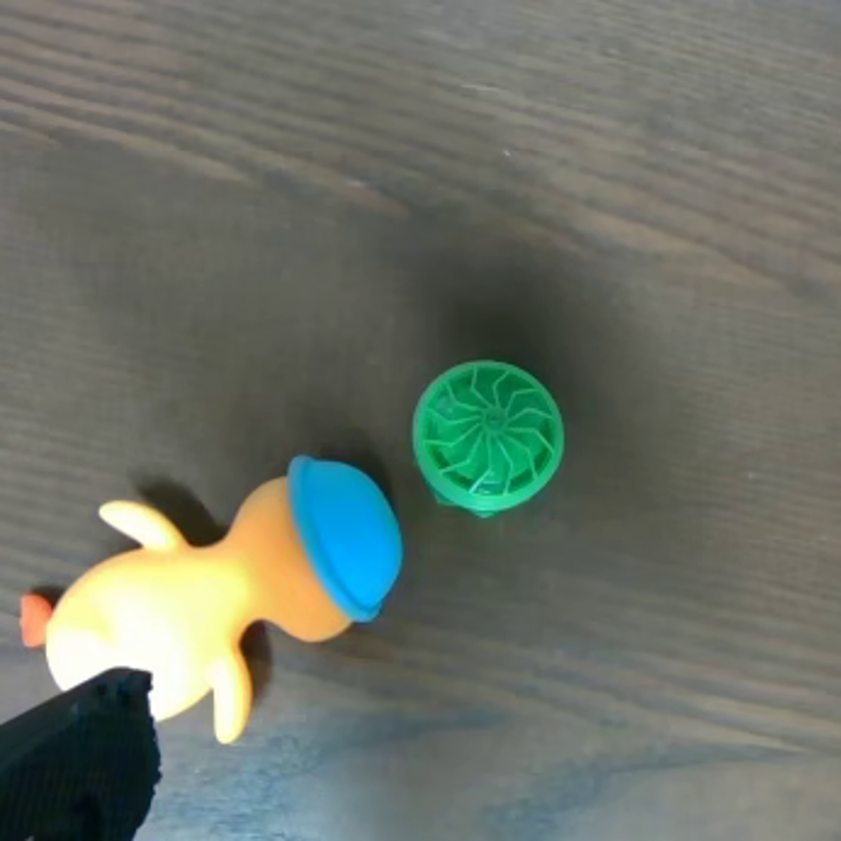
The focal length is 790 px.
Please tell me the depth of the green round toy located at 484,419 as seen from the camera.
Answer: roughly 0.266 metres
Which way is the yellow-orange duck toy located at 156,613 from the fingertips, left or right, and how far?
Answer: 0.100 metres to the left
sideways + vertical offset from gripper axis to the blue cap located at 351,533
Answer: 0.049 metres to the left, 0.057 metres down
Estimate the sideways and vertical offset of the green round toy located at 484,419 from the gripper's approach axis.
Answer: 0.011 metres to the left, 0.040 metres down
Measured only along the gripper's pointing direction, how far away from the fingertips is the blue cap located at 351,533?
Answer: roughly 0.126 metres
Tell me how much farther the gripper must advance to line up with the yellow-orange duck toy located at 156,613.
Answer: roughly 0.102 metres
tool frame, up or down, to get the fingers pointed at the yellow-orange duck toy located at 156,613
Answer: down
